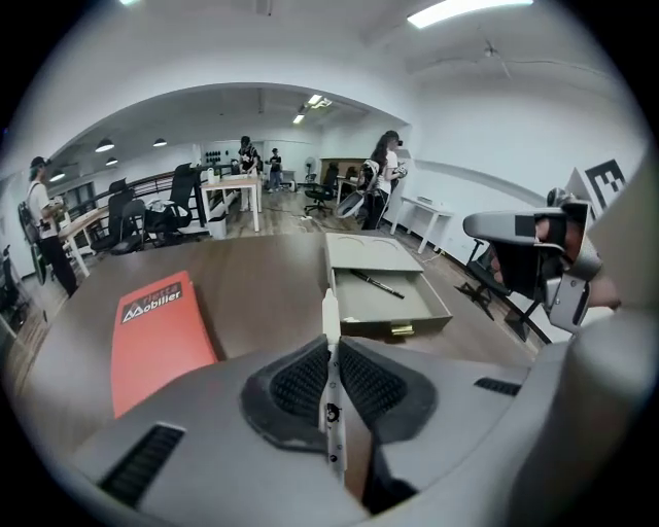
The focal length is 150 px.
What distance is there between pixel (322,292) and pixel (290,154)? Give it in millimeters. 6463 mm
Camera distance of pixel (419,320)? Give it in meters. 0.238 m
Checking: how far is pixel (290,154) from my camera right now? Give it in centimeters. 509.4 cm
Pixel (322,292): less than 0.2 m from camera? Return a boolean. False
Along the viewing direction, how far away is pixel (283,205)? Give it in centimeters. 363.6 cm
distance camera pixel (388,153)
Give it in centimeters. 157.2 cm
